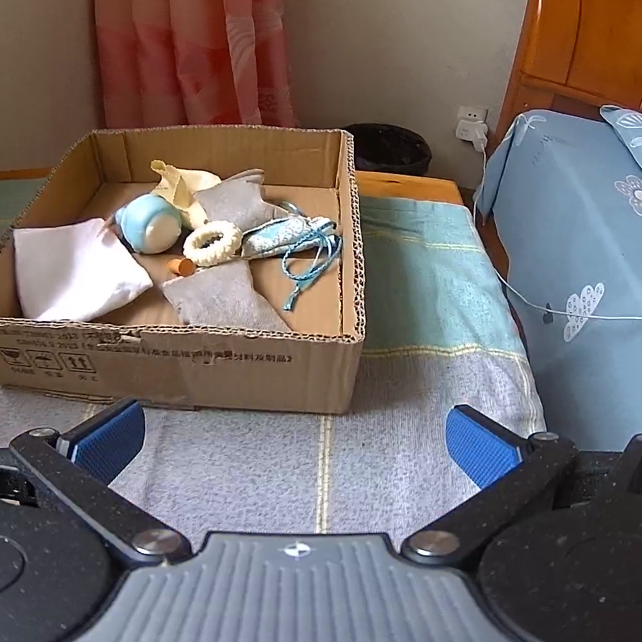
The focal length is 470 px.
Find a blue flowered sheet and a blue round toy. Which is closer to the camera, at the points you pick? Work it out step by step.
Blue flowered sheet: at (629, 256), depth ≈ 61.9 cm
Blue round toy: at (149, 224), depth ≈ 34.1 cm
Depths: 34.1 < 61.9
Answer: blue round toy
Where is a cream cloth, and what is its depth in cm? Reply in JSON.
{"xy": [181, 186], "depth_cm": 41.5}
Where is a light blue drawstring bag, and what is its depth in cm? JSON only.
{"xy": [288, 237], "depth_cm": 36.0}
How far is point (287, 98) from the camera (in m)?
0.998
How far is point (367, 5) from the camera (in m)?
1.014
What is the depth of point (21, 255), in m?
0.306
